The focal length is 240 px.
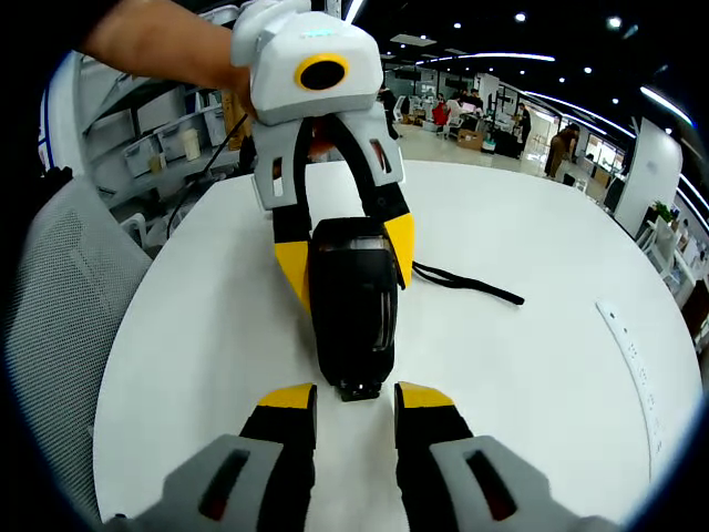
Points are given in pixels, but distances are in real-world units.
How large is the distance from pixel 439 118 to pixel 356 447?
4.978 meters

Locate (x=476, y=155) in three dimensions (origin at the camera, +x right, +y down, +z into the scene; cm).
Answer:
(195.9, -197.7, 316.7)

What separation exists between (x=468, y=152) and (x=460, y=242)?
4.050m

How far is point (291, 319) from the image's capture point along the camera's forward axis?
0.572ft

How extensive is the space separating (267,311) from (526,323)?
22.4cm

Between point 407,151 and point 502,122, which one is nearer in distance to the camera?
point 407,151

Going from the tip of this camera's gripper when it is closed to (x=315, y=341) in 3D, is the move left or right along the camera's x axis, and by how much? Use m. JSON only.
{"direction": "left", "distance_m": 0.035}

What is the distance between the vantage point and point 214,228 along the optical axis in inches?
10.87

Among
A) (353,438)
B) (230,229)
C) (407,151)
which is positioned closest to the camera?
(353,438)

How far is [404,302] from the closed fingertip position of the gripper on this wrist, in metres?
0.081

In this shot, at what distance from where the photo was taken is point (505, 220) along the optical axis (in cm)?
29.4

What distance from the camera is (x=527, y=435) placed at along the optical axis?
0.099 metres

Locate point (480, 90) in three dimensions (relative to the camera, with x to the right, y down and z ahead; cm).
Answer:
(261.0, -396.6, 334.1)

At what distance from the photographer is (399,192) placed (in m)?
0.139

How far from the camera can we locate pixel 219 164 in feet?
2.662

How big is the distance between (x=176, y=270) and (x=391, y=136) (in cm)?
26.4

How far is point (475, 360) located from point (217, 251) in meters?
0.281

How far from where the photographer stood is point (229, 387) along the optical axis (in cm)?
13.0

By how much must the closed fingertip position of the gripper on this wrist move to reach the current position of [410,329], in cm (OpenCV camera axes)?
(3.4, -2.1, 4.3)

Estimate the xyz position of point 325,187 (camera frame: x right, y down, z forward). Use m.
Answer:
(-0.053, -0.138, 0.352)

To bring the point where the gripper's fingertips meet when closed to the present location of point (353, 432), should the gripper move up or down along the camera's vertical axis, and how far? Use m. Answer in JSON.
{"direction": "down", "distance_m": 0.031}

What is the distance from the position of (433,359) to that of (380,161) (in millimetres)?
138

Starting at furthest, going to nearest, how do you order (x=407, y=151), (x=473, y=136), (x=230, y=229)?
(x=473, y=136)
(x=407, y=151)
(x=230, y=229)

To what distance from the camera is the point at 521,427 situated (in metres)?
0.105

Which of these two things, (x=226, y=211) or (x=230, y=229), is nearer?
(x=230, y=229)

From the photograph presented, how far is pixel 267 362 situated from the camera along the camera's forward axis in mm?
147

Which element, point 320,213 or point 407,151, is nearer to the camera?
point 320,213
